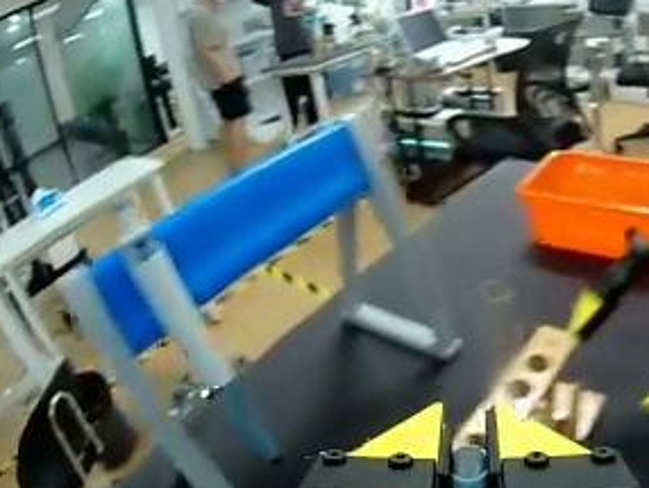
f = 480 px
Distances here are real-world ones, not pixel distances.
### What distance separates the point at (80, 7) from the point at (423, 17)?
4.54 m

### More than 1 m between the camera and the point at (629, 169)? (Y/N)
N

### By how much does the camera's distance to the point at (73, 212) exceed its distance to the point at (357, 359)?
1.09 m

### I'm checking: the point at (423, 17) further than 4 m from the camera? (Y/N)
N

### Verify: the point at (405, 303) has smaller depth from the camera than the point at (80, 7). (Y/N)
Y

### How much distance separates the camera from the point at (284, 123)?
3.67 m

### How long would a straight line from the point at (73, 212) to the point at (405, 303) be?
1.49 m

